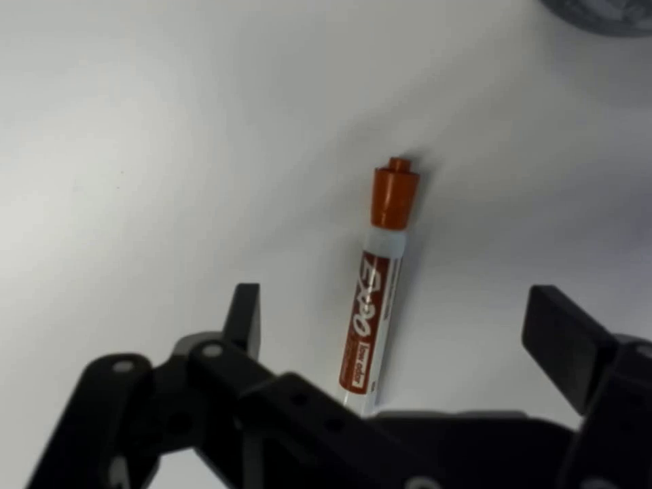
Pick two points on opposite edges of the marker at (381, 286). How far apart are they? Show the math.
Physical size ~ 1.7 cm
Endpoints: (357, 282), (395, 289)
Size in the image = sqrt((395 - 357)**2 + (289 - 282)**2) = 39 px
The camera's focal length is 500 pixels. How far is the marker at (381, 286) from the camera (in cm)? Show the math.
Depth = focal length * physical size / size in the image = 500 * 1.7 / 39 = 21.8 cm
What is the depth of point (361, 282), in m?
0.219
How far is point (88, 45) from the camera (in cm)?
21.1
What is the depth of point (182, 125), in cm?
21.6
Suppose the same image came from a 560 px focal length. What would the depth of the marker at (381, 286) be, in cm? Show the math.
Depth = focal length * physical size / size in the image = 560 * 1.7 / 39 = 24.4 cm
